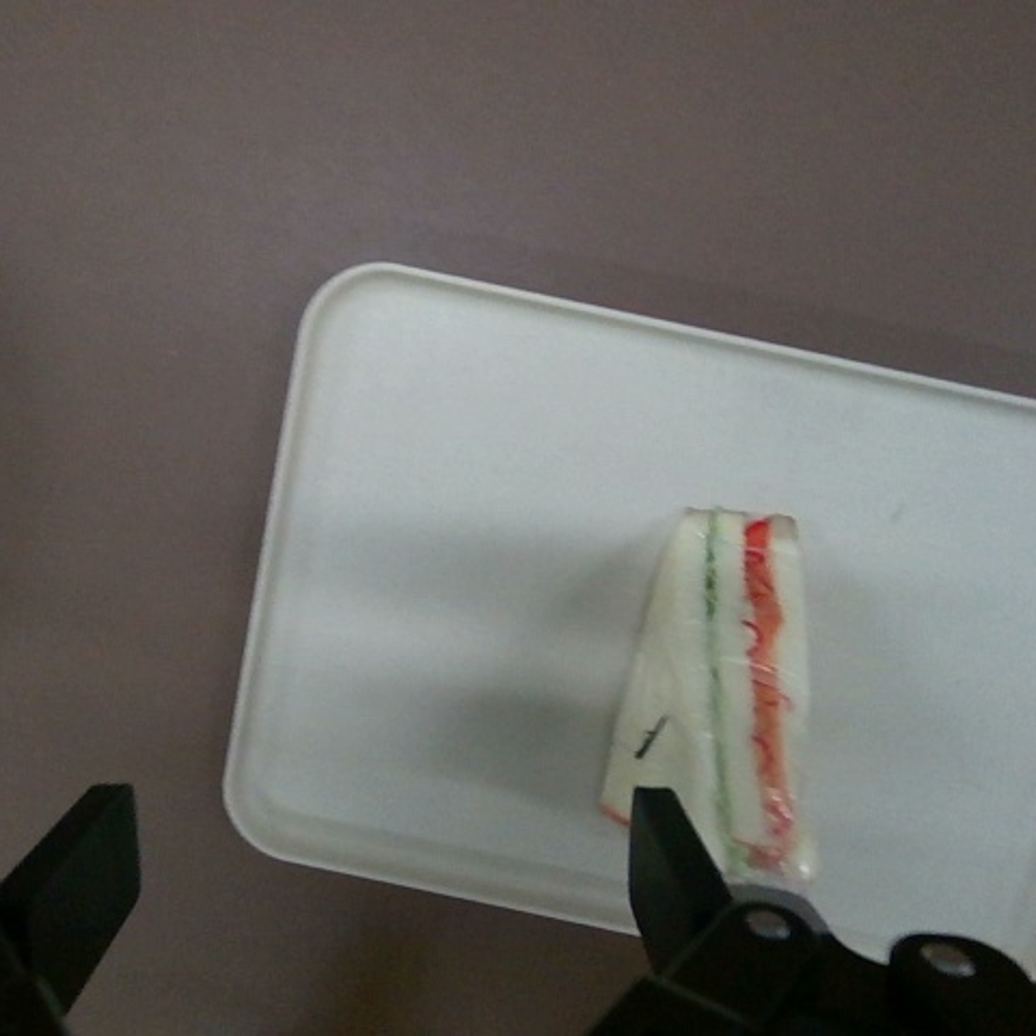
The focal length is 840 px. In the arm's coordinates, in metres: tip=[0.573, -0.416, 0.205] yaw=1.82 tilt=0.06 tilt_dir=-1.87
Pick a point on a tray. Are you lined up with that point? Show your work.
Tray: pixel (467, 583)
Where the gripper would land: (444, 587)
Offset right in the picture ≈ 0.010 m
Offset up in the picture ≈ 0.002 m
Picture right, in the arm's axes = (cos(yaw), sin(yaw)) = (cos(1.82), sin(1.82)) = (-0.247, 0.969)
Picture up, in the arm's axes = (-sin(yaw), cos(yaw)) = (-0.969, -0.247)
Move = offset right × picture right + offset up × picture up = 0.010 × (-0.247, 0.969) + 0.002 × (-0.969, -0.247) = (-0.004, 0.009) m
Goal = tip + move = (0.573, -0.416) + (-0.004, 0.009) = (0.569, -0.407) m
Length of the move = √((-0.004)² + 0.009²) = 0.010 m
Lined up (within 0.02 m)? 0.010 < 0.02, so yes
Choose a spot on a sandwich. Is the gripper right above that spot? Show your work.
Sandwich: pixel (726, 668)
Where the gripper would land: (444, 587)
Offset right in the picture ≈ 0.102 m
Offset up in the picture ≈ -0.016 m
Picture right, in the arm's axes = (cos(yaw), sin(yaw)) = (cos(1.82), sin(1.82)) = (-0.247, 0.969)
Picture up, in the arm's axes = (-sin(yaw), cos(yaw)) = (-0.969, -0.247)
Move = offset right × picture right + offset up × picture up = 0.102 × (-0.247, 0.969) + (-0.016) × (-0.969, -0.247) = (-0.010, 0.103) m
Goal = tip + move = (0.573, -0.416) + (-0.010, 0.103) = (0.563, -0.313) m
Length of the move = √((-0.010)² + 0.103²) = 0.103 m
Lined up (within 0.02 m)? 0.103 ≥ 0.02, so no
